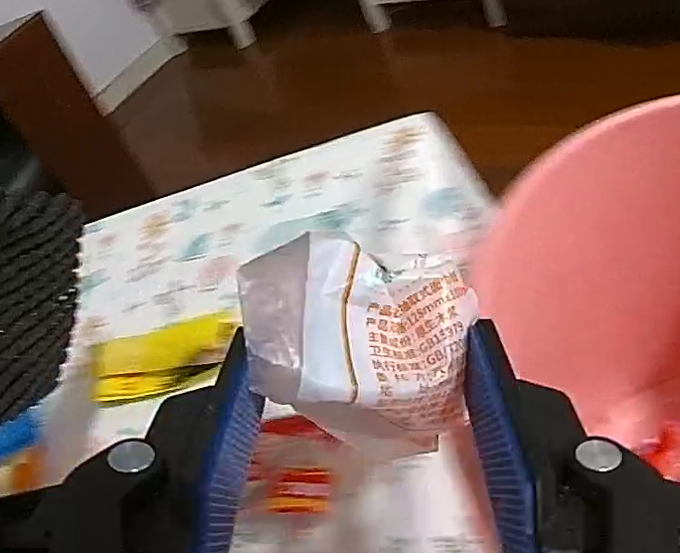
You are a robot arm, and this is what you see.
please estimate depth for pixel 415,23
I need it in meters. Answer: 1.516
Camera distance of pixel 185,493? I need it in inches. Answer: 3.1
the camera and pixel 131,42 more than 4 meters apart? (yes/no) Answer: No.
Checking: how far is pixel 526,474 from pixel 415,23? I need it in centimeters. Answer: 160.5
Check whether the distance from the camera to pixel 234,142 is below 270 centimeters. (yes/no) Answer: Yes.
